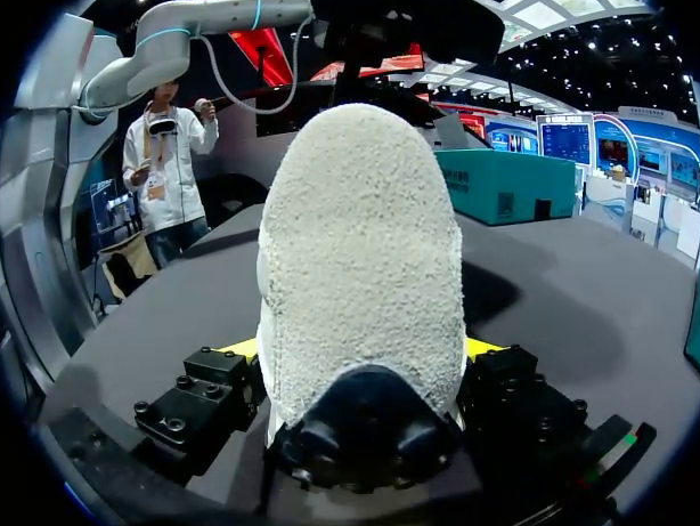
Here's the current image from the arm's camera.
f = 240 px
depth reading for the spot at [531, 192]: 14.3 inches.
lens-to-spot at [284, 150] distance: 91.1 inches.
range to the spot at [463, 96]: 183.8 inches.
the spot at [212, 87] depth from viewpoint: 101.5 inches.
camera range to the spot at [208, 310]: 8.8 inches.
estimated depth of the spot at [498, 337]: 5.9 inches.
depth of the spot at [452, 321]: 2.6 inches.
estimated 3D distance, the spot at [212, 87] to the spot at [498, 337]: 170.9 inches.
